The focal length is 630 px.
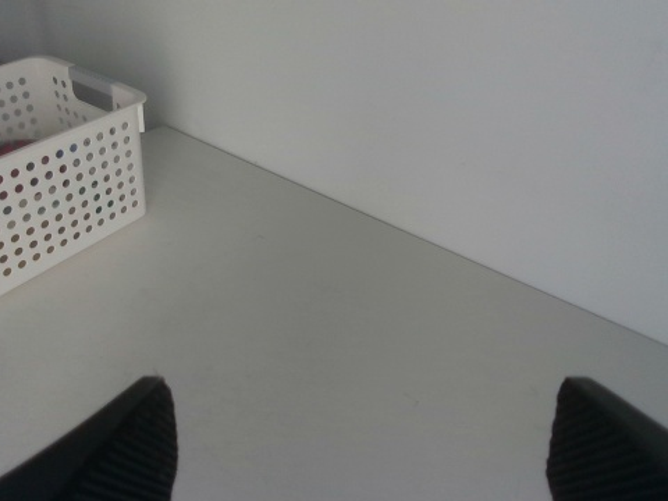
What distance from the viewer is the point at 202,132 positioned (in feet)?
2.812

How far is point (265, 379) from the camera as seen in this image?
1.793 feet

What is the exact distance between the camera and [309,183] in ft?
2.574

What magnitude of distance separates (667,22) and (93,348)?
0.535 metres

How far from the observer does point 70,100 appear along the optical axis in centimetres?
72.4

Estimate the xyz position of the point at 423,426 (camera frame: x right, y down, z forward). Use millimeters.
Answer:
(73, 143, 514)

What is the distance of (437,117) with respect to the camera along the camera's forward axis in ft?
2.049

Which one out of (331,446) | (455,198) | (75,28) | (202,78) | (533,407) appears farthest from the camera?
(75,28)

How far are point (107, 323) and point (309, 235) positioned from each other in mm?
237

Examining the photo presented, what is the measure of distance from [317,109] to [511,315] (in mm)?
309

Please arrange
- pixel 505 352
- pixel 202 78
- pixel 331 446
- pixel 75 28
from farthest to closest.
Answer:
pixel 75 28, pixel 202 78, pixel 505 352, pixel 331 446

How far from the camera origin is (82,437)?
90 mm

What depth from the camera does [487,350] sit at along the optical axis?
58.6 centimetres

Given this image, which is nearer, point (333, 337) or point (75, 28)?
point (333, 337)

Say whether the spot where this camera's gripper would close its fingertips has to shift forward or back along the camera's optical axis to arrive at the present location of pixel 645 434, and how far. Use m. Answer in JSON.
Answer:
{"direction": "back", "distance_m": 0.027}

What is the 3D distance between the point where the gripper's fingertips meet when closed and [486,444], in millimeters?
420

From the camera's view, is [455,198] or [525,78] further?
[455,198]

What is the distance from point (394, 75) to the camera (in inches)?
24.75

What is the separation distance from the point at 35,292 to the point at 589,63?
0.545 metres

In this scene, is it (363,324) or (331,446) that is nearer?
(331,446)

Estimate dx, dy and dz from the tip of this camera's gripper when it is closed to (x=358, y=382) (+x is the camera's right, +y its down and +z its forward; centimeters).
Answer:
(1.5, 8.3, 43.0)

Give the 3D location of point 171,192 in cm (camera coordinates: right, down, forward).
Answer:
(-19.8, -7.0, 76.8)

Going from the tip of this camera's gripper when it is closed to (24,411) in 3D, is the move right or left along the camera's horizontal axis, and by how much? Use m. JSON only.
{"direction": "left", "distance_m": 0.255}

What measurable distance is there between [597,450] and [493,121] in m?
0.524

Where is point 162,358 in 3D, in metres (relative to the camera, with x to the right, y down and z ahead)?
(-0.152, 0.096, 0.560)

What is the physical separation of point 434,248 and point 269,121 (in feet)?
0.836

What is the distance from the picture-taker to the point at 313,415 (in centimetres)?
51.8
